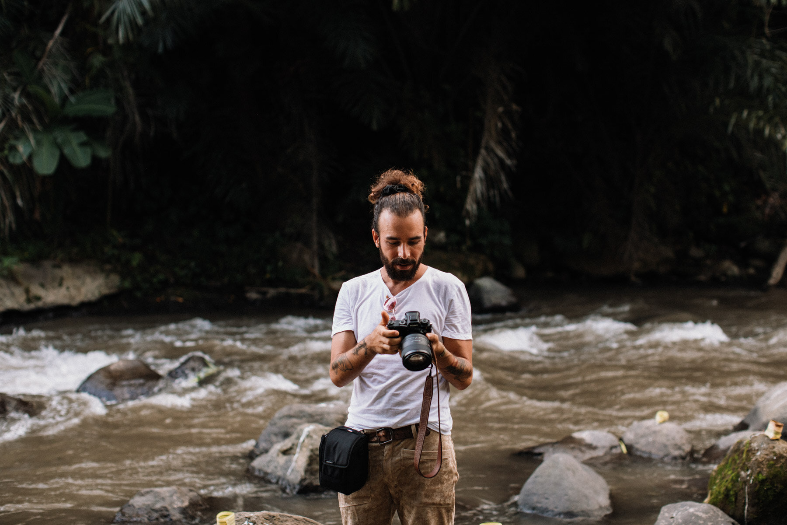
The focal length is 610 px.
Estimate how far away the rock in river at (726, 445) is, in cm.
400.4
